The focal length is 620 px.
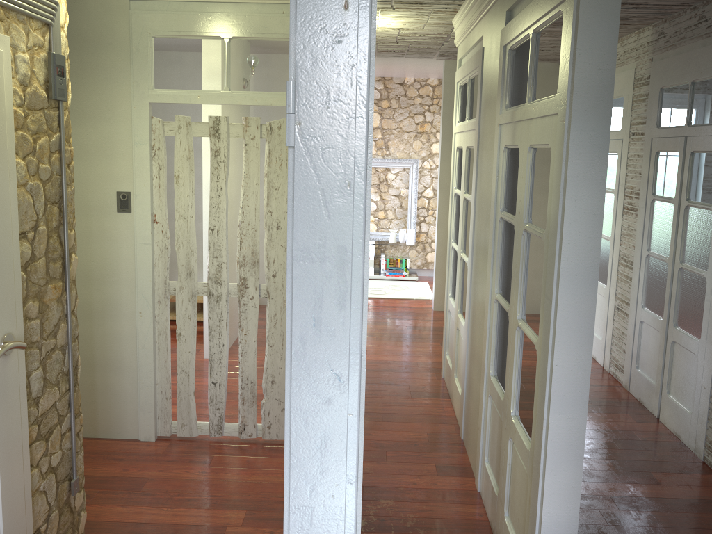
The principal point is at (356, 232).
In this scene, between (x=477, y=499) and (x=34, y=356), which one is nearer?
(x=34, y=356)

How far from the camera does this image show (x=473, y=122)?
4097 mm

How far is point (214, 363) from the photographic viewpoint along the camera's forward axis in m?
4.00

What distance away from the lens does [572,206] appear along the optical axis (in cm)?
215

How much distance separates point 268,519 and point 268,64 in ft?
17.4

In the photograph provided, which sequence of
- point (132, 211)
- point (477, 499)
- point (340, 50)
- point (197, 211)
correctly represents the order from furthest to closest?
point (197, 211) → point (132, 211) → point (477, 499) → point (340, 50)

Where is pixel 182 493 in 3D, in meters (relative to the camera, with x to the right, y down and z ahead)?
(-0.97, 1.46, 3.44)

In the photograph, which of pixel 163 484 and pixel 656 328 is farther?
pixel 656 328

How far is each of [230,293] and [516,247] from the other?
1.93 meters

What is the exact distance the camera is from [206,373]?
17.3 feet

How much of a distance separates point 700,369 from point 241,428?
3035 mm

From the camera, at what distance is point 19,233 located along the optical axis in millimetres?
2277

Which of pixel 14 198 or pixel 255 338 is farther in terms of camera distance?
pixel 255 338

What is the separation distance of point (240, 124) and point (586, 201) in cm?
232

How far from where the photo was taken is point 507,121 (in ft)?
10.0

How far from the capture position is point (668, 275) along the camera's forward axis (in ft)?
14.7

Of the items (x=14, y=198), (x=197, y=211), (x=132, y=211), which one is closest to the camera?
(x=14, y=198)

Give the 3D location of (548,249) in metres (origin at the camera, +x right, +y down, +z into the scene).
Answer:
(0.73, 0.07, 2.33)

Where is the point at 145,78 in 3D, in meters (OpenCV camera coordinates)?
(-1.27, -0.93, 3.72)

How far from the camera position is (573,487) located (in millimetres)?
2288

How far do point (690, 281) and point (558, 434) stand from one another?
8.27ft

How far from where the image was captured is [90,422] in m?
4.05

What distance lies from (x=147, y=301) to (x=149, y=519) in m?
1.30
